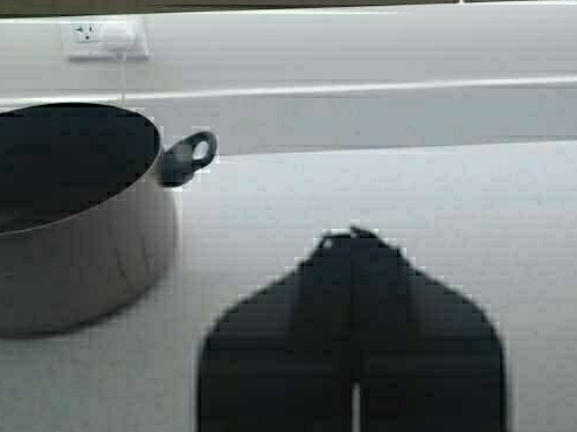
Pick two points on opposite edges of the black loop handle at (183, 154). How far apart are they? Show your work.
Physical size ≈ 3.5 cm
Opposite edges: (175, 144), (197, 169)
Size in the image = √((197 - 175)² + (169 - 144)²) = 33 px
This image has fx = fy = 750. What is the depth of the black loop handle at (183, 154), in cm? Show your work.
Depth = focal length × physical size / size in the image = 750 × 3.5 / 33 = 79.5 cm
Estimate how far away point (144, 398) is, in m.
0.633
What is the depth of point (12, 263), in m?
0.613
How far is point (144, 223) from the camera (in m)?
0.697
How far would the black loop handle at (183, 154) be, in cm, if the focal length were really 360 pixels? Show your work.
Depth = focal length × physical size / size in the image = 360 × 3.5 / 33 = 38.2 cm
